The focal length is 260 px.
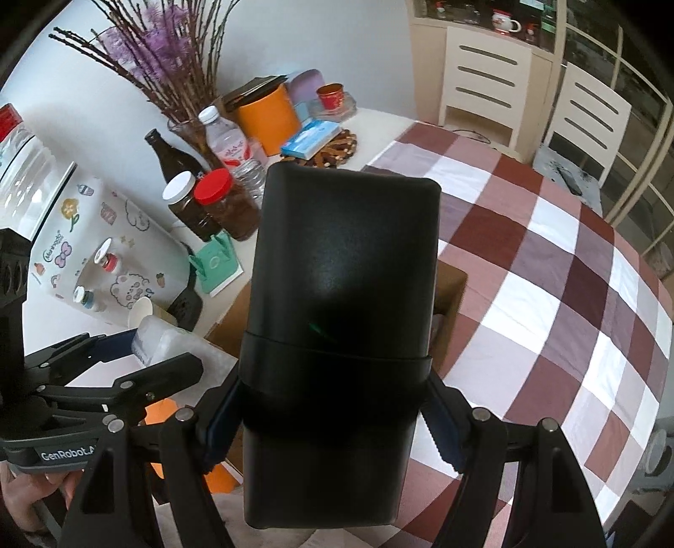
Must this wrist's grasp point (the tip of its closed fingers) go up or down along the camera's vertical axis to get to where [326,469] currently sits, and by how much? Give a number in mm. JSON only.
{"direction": "down", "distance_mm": 30}

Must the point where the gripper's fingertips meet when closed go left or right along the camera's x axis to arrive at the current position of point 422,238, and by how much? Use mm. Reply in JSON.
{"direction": "right", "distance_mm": 28}

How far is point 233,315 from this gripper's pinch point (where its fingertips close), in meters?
0.14

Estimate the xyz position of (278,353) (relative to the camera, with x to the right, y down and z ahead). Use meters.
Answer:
(-0.019, 0.022, 0.082)

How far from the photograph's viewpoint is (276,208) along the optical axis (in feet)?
0.28

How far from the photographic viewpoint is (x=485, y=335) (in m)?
0.29

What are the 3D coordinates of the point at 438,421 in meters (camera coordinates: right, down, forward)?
(0.037, 0.049, 0.081)

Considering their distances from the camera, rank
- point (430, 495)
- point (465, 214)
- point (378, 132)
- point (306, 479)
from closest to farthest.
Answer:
1. point (306, 479)
2. point (430, 495)
3. point (465, 214)
4. point (378, 132)

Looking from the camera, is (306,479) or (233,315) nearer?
(306,479)

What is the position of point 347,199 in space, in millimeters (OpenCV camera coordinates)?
(4, -30, 83)

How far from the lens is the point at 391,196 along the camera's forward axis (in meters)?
0.08

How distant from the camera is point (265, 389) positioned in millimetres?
84

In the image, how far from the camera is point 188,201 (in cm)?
37.0

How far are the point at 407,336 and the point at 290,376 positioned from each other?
1.65 inches

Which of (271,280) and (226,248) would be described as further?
(226,248)

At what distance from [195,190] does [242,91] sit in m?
0.28

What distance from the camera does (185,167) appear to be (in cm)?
41.0

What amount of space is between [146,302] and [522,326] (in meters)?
0.56

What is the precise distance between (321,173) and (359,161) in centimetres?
42.0

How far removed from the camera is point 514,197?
0.36 meters

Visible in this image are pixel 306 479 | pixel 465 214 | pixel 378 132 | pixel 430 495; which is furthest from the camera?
pixel 378 132

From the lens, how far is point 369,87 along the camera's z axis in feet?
2.30

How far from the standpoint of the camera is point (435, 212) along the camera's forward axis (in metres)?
0.09

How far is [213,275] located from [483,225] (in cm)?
45.7

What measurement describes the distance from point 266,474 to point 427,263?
103 millimetres

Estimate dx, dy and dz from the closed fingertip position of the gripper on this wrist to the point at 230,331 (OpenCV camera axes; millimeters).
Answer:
(-107, 7, 110)
